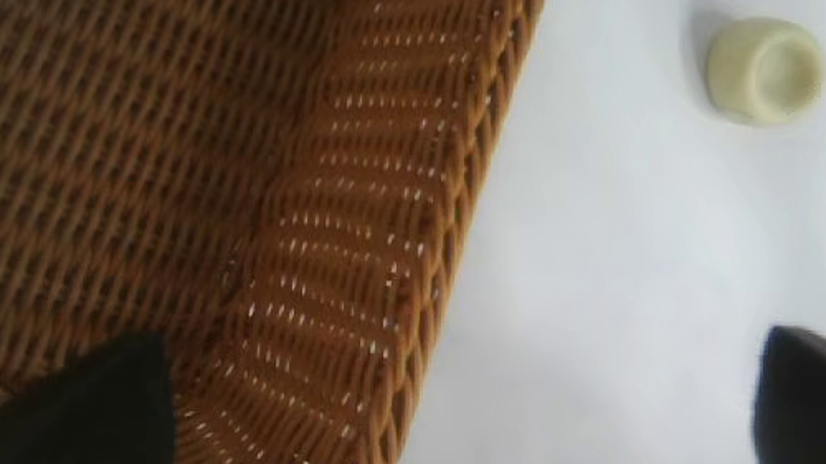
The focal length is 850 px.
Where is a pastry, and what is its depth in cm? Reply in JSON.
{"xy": [765, 70], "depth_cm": 44.9}
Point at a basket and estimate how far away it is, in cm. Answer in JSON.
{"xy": [465, 169], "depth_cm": 25.2}
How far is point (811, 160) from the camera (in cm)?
51.7
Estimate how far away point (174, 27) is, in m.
0.278
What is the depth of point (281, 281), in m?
0.285
